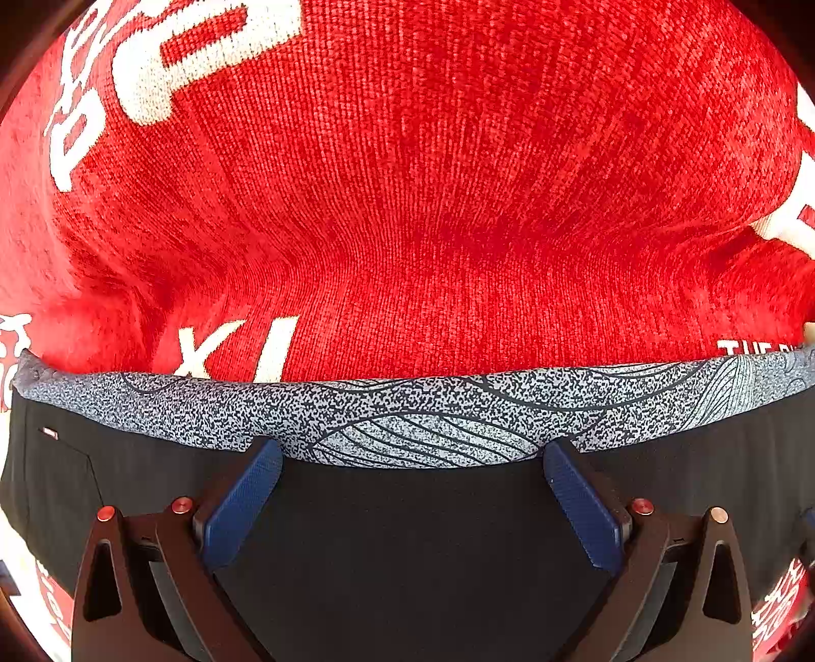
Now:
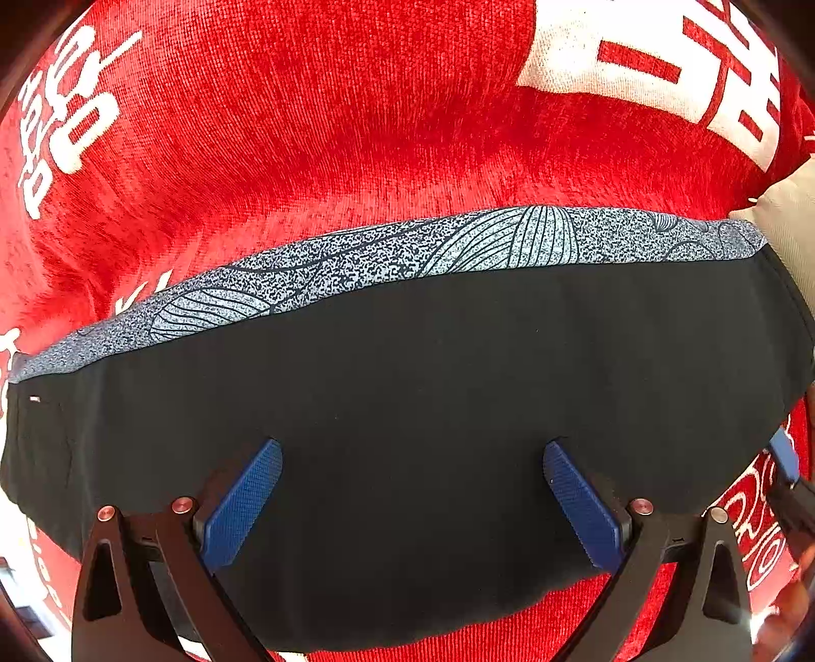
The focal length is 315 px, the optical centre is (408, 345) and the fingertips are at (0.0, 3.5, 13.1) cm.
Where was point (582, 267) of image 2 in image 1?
[752, 412]
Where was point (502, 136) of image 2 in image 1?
[704, 256]
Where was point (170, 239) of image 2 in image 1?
[290, 267]
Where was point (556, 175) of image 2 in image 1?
[722, 297]
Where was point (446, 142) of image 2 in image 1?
[668, 250]
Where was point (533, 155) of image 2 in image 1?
[715, 275]
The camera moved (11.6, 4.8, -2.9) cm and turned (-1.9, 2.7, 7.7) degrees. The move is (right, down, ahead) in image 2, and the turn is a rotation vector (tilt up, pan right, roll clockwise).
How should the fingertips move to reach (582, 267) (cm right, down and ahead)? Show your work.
In image 1: (752, 412)
Lens distortion: too large to triangulate
Depth ≈ 14.3 cm
Right of the camera ≈ 9.1 cm
Down from the camera ≈ -4.1 cm
Offset = (right, down, depth) − fingertips = (9.1, -4.1, 14.3) − (0.0, 3.5, 13.1) = (9.1, -7.6, 1.2) cm
If I closed now, would that point be between the fingertips? no
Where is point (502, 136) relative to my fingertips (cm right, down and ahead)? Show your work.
In image 1: (704, 256)
Lens distortion: too large to triangulate
Depth ≈ 16.4 cm
Right of the camera ≈ 6.1 cm
Down from the camera ≈ -13.5 cm
Offset = (right, down, depth) − fingertips = (6.1, -13.5, 16.4) − (0.0, 3.5, 13.1) = (6.1, -17.0, 3.3) cm
If I closed now, would that point be between the fingertips? no
